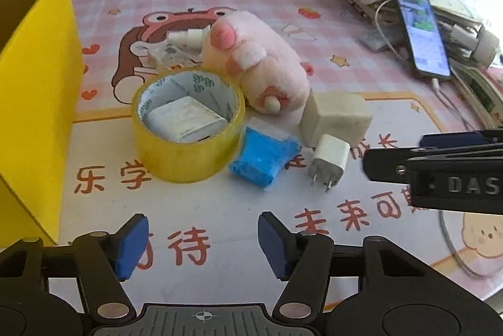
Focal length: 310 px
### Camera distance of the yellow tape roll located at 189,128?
218 millimeters

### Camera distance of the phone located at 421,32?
347 millimeters

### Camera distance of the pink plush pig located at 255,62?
244 millimeters

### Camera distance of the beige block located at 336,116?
231 millimeters

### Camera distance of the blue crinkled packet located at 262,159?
226 millimeters

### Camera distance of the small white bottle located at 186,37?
329 millimeters

